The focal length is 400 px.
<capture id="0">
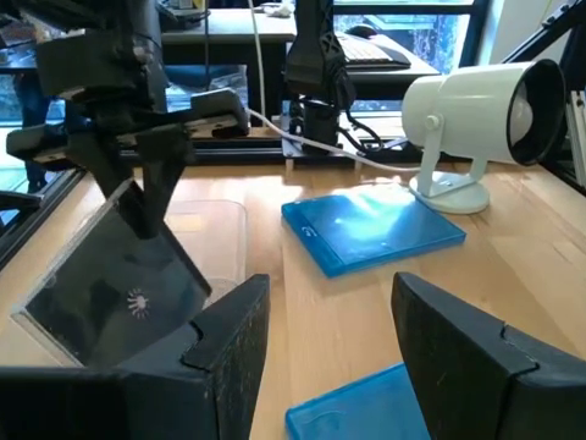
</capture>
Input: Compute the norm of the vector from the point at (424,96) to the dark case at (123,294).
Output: 40.0 centimetres
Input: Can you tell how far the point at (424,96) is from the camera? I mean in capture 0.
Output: 47.9 centimetres
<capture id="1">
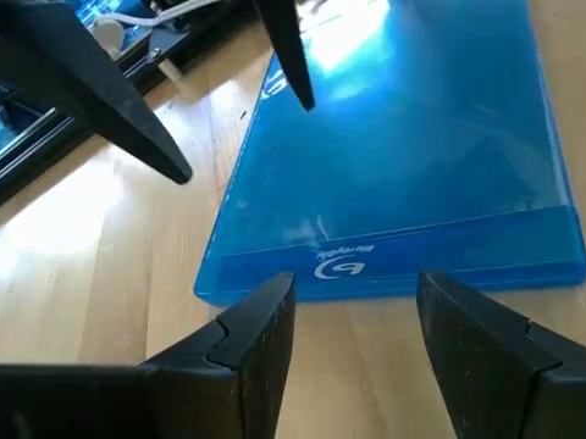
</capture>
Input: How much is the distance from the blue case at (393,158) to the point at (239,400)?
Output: 10.6 centimetres
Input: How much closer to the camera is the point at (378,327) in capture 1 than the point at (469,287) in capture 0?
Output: 27.0 centimetres
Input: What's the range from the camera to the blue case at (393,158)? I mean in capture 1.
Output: 14.3 centimetres
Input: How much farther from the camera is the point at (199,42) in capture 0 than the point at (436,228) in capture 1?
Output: 72.9 centimetres
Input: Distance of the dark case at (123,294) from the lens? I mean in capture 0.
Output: 26.4 centimetres
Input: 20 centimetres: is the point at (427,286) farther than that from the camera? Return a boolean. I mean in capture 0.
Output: False
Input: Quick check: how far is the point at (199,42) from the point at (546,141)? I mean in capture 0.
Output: 69.2 centimetres
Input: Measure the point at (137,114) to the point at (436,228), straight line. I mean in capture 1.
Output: 10.1 centimetres
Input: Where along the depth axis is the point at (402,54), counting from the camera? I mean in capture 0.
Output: 100.6 centimetres
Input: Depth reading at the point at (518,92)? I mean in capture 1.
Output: 13.1 centimetres
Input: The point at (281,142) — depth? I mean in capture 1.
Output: 18.6 centimetres
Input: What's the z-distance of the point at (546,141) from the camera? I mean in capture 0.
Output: 45.7 centimetres
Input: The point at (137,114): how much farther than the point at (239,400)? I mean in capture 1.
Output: 6.8 centimetres
